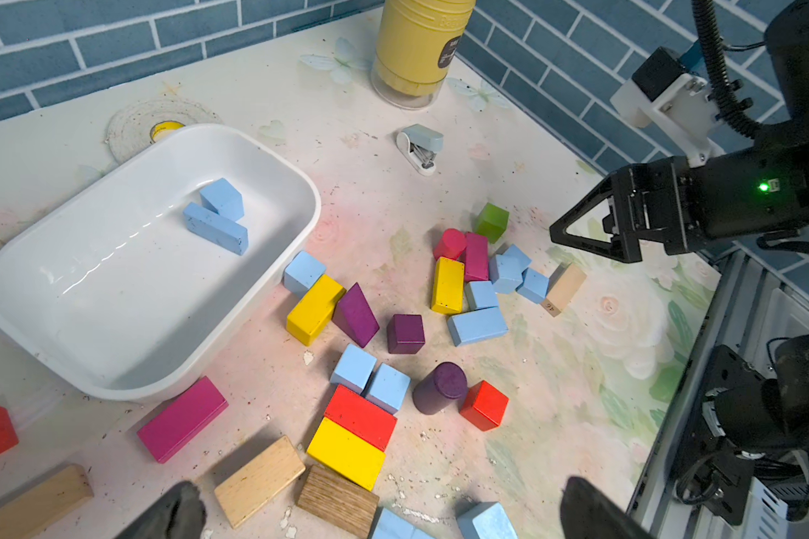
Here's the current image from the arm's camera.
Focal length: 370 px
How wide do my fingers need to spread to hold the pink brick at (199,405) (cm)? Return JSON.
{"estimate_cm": 3.0}

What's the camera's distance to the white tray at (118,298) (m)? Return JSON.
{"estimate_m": 0.327}

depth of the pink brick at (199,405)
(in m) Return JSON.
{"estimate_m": 0.292}

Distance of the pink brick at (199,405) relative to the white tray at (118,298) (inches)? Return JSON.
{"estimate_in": 4.8}

